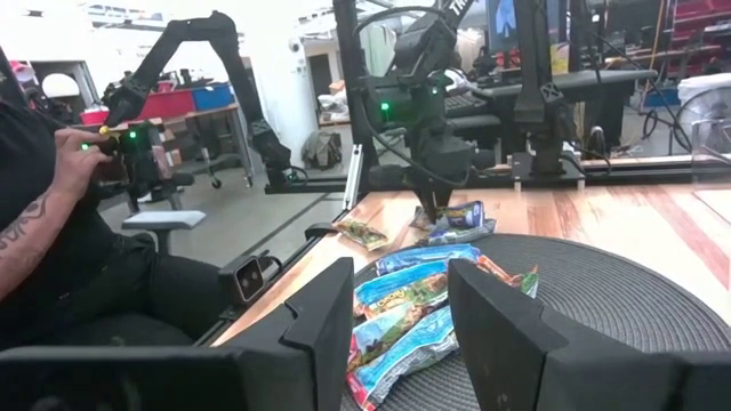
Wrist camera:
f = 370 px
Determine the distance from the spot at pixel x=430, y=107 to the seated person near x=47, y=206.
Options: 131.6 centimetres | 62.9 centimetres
62.9 centimetres
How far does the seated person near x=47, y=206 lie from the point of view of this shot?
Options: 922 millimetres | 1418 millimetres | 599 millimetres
599 millimetres
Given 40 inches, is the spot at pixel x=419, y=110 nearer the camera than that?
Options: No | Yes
Yes
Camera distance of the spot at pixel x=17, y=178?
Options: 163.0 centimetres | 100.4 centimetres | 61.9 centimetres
61.9 centimetres
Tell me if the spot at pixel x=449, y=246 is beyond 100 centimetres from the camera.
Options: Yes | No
No
